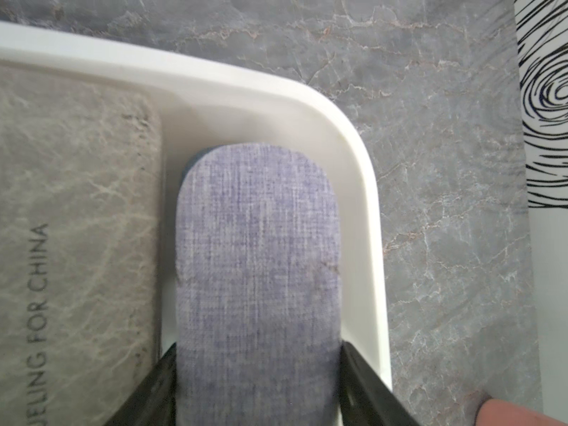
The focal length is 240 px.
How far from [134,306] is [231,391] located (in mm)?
41

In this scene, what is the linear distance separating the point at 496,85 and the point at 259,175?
37.9cm

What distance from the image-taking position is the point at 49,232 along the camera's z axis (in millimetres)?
66

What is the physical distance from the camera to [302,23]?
0.200 m

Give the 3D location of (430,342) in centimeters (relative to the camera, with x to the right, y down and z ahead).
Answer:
(14.2, 11.9, 24.7)

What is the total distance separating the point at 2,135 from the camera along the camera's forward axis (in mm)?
62

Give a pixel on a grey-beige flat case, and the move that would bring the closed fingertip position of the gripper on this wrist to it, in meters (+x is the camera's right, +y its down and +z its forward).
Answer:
[34, 222], offset (-0.065, -0.049, -0.030)

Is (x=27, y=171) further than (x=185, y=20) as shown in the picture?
No

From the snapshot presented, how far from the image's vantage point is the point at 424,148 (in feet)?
0.842

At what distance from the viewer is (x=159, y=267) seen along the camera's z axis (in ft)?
0.271

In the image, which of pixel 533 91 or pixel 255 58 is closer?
pixel 255 58

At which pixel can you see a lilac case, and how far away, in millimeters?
(257, 257), 78 millimeters

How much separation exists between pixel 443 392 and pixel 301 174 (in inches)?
11.30

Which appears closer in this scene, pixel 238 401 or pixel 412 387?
pixel 238 401

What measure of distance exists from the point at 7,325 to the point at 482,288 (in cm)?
37.8

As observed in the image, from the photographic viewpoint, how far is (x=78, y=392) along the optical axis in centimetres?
6.7

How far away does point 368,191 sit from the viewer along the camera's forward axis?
124 millimetres

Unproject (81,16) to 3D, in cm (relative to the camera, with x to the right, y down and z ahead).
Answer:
(-12.1, -11.0, 13.2)

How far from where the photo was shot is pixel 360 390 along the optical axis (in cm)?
7.5
